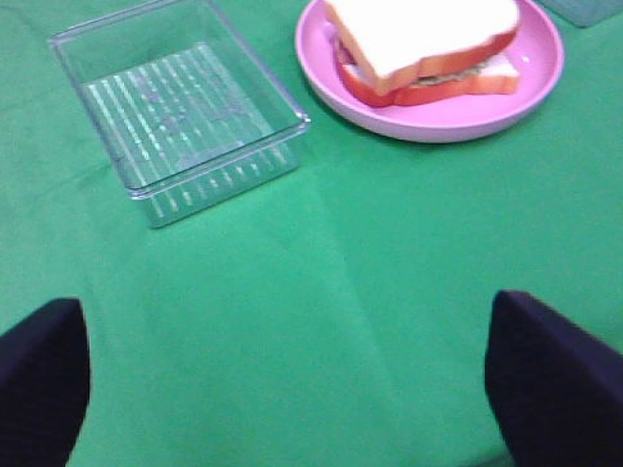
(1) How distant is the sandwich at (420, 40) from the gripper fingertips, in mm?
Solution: Estimated at 394 mm.
